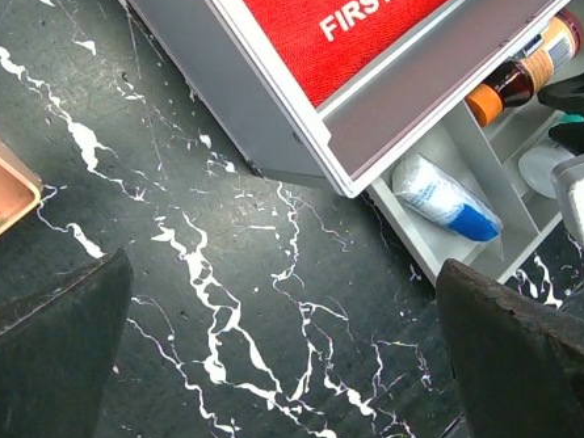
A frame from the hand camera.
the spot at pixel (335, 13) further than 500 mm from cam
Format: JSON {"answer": false}
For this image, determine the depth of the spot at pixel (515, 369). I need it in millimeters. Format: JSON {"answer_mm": 99}
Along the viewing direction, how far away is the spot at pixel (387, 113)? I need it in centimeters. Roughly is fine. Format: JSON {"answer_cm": 27}
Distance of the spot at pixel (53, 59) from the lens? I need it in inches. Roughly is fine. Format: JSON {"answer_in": 11}
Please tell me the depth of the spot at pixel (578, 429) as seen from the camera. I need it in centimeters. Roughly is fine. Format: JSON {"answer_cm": 8}
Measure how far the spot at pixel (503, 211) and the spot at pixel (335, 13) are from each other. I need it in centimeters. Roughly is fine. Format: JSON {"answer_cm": 21}
